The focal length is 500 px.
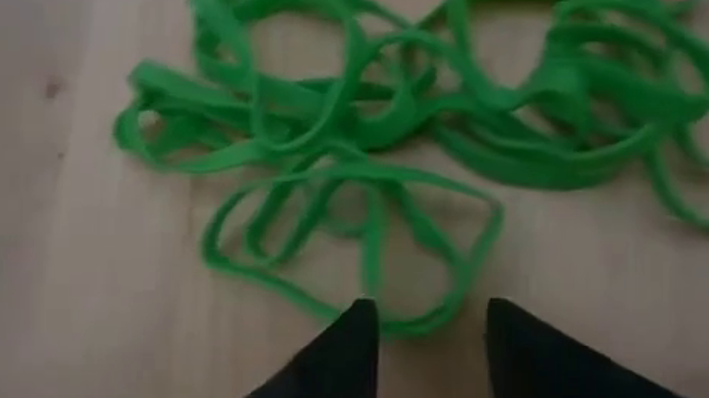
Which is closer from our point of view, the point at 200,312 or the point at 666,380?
the point at 666,380

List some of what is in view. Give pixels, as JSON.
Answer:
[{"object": "green rubber bands", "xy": [436, 106]}]

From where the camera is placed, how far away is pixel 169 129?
0.454ft

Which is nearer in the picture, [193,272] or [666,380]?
[666,380]

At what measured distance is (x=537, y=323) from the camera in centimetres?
8.8

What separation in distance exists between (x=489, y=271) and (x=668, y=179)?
4.5 cm

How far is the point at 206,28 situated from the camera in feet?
0.464

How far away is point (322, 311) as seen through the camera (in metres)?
0.117

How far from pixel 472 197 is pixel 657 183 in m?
0.041

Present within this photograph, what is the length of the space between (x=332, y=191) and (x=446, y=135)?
1.19 inches

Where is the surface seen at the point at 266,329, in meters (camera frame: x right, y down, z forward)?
(-0.021, 0.032, 0.122)

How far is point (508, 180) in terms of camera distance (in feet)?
0.380

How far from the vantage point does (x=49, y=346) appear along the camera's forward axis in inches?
5.37

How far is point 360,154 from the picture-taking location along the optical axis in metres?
0.118

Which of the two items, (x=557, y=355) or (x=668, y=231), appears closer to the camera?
(x=557, y=355)

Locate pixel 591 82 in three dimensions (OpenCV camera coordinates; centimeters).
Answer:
(5.4, -2.7, 11.1)

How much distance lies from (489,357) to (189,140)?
9.5 cm

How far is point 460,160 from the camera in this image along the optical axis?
12.0cm
